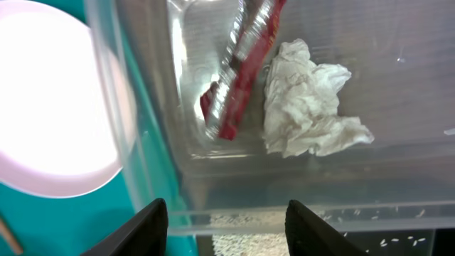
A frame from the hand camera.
* **the white tissue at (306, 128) ahead of fingertips along the tool axis:** 9.7 centimetres
* **the white tissue offset left or right of the jaws:** right by 6.4 centimetres
